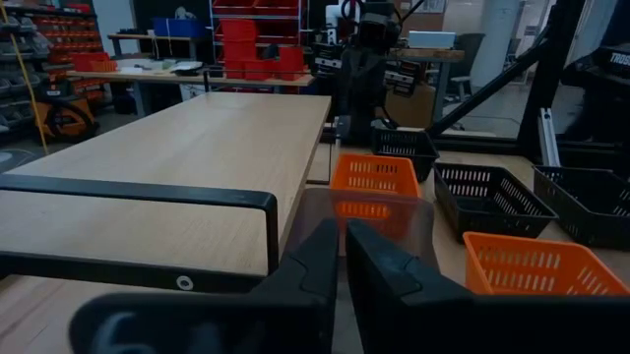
> Measure how far the orange basket @ x=517, y=265 is from the gripper's fingertips.
A. 29.3cm B. 108.7cm C. 56.5cm
A.
